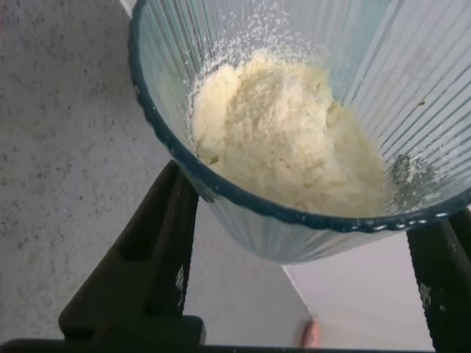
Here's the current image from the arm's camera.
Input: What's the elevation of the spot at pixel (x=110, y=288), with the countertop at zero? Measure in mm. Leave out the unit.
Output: 181
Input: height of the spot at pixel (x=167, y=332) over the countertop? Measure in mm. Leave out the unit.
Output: 200
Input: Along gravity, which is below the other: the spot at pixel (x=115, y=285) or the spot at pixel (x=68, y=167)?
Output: spot at pixel (x=68, y=167)
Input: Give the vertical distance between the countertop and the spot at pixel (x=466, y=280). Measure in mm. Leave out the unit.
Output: 256
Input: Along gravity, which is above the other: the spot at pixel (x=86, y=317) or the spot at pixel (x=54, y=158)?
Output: spot at pixel (x=86, y=317)
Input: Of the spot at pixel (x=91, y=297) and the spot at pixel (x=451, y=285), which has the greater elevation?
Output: spot at pixel (x=451, y=285)
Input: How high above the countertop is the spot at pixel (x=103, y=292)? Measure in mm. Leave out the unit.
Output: 181
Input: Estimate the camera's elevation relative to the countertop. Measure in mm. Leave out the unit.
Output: 237
